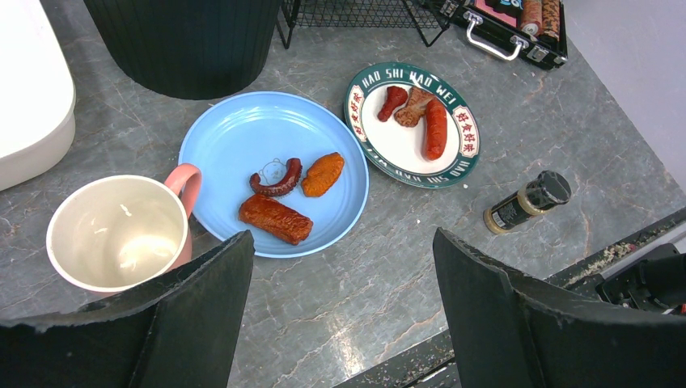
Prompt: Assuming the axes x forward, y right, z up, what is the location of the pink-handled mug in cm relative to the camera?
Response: (28.9, -19.2, -3.6)

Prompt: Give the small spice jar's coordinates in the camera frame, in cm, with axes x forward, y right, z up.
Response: (37.3, 20.9, 0.2)

